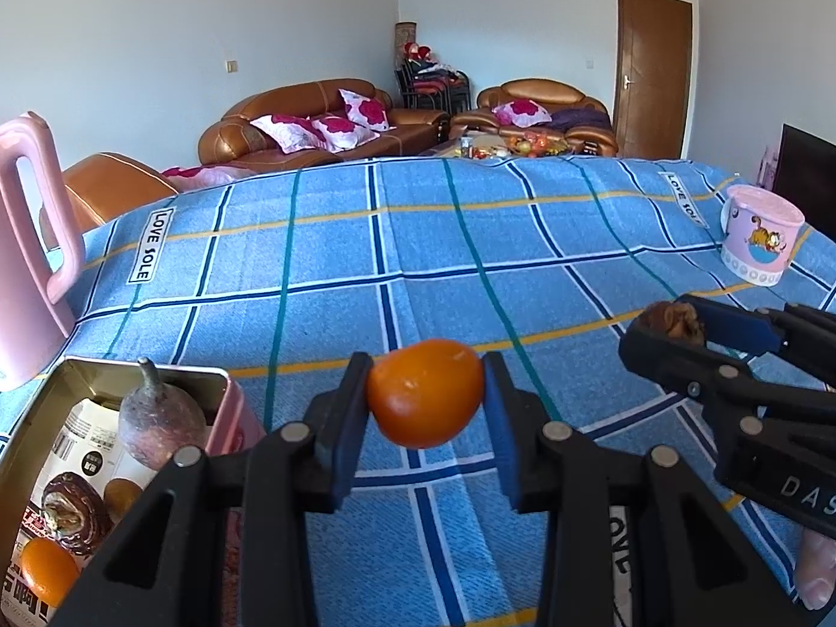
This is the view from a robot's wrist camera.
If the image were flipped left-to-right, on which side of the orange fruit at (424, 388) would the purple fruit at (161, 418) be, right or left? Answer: right
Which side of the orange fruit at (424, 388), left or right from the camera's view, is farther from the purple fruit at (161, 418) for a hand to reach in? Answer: right
